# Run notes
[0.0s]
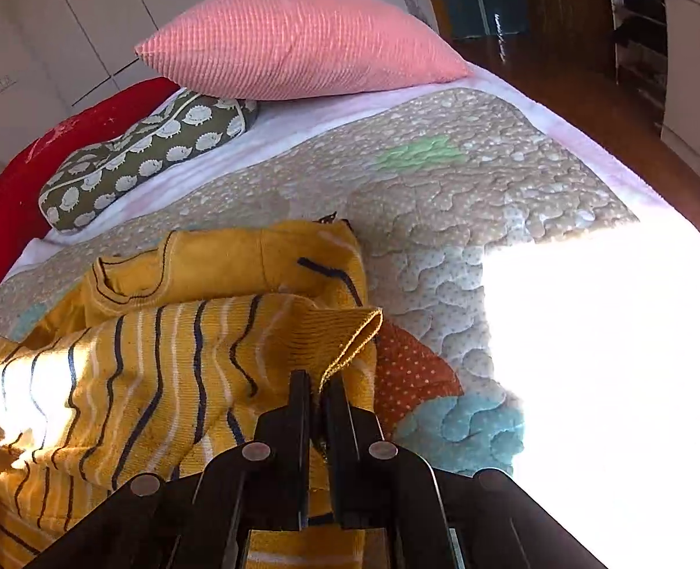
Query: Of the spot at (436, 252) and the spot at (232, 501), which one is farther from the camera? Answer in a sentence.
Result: My answer is the spot at (436, 252).
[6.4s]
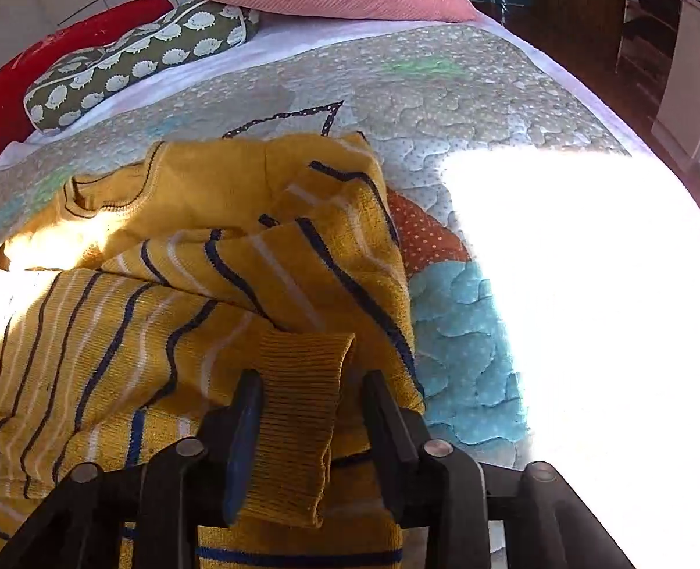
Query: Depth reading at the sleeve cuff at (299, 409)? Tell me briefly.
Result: Estimated at 11.1 cm.
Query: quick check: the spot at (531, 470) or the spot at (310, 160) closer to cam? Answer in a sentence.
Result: The spot at (531, 470) is closer.
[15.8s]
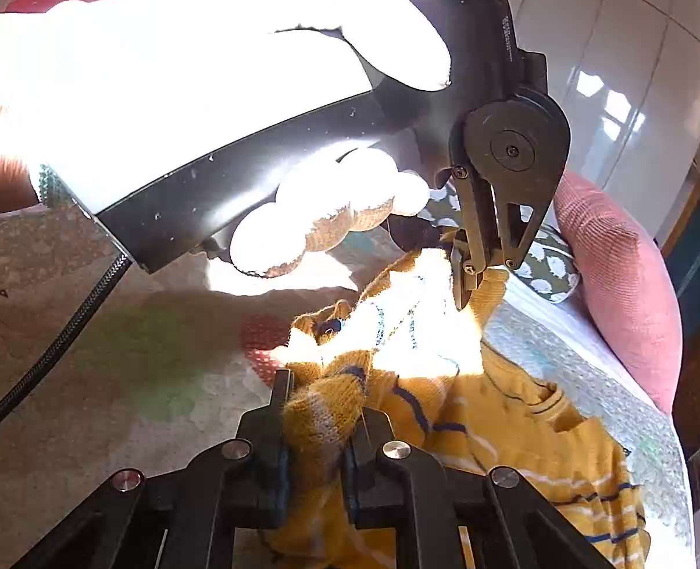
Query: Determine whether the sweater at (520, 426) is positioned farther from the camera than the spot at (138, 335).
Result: Yes
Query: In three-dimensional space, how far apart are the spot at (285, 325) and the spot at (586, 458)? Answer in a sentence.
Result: I get 27.1 cm.
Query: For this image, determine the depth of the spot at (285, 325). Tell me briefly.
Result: Close to 26.9 cm.
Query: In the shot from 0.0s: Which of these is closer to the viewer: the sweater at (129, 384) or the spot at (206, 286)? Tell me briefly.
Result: Going with the sweater at (129, 384).
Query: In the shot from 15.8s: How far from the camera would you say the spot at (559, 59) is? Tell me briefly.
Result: 144.6 cm.
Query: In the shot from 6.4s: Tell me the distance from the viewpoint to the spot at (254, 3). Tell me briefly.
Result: Somewhere near 33.9 cm.
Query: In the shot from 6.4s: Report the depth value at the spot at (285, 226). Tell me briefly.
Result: Depth: 15.7 cm.
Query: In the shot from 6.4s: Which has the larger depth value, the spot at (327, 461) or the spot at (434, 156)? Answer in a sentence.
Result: The spot at (434, 156), it's more distant.
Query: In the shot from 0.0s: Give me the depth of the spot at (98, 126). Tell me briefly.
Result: About 71.2 cm from the camera.
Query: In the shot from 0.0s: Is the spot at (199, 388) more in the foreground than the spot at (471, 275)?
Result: Yes
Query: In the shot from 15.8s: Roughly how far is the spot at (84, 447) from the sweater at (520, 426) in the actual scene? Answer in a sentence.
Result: My estimate is 28.7 cm.
